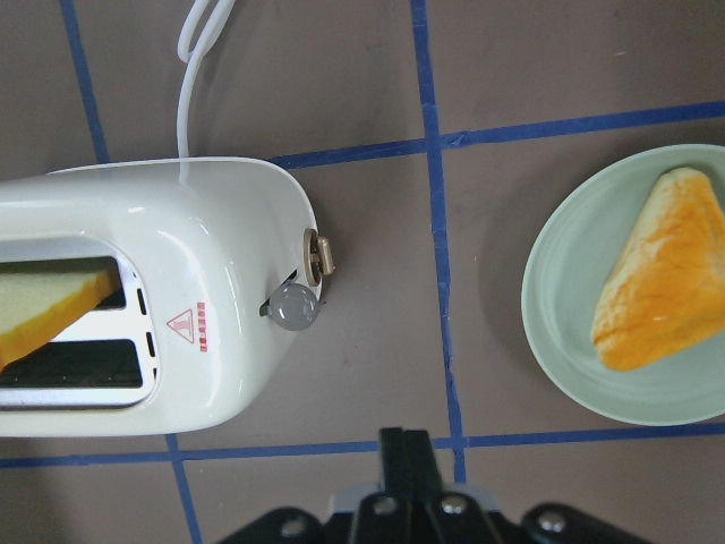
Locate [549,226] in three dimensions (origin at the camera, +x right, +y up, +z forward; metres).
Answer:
(0.123, 0.029, 0.356)

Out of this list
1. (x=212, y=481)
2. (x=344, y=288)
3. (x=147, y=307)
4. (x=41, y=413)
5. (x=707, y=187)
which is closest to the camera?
(x=147, y=307)

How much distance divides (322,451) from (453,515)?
0.36 metres

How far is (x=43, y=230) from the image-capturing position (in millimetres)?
238

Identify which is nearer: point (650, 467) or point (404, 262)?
point (404, 262)

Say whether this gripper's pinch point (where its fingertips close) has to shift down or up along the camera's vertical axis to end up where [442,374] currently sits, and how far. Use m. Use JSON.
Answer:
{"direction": "down", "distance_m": 0.024}

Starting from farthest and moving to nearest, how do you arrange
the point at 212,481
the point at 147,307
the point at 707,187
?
the point at 212,481, the point at 707,187, the point at 147,307

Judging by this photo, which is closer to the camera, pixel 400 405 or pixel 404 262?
pixel 404 262

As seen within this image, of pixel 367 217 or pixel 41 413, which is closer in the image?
pixel 41 413

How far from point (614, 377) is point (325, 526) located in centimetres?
34.1

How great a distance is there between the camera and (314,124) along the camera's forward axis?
369 millimetres

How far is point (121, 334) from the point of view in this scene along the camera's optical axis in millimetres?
254

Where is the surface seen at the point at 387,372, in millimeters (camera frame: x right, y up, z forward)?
(15, -83, 418)

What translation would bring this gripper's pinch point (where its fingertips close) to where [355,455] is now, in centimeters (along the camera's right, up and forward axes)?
(-2.3, -9.8, 28.3)

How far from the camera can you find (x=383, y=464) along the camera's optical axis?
0.14m

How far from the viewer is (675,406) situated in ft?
1.27

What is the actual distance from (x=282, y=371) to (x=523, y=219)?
0.22 metres

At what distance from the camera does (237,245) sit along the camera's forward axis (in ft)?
0.83

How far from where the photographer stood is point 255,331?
0.26 meters

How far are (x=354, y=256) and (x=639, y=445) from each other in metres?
0.27

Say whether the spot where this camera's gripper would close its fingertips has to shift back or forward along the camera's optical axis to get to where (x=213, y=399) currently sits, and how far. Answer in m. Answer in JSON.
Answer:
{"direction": "forward", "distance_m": 0.095}

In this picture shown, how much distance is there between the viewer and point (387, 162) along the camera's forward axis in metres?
0.37

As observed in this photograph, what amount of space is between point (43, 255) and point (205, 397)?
0.10 metres

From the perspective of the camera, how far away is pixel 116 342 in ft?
0.90

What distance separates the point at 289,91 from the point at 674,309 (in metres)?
0.29

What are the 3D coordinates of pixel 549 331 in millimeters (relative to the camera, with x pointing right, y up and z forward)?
(133, -46, 385)

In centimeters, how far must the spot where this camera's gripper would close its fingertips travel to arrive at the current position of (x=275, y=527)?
6.4
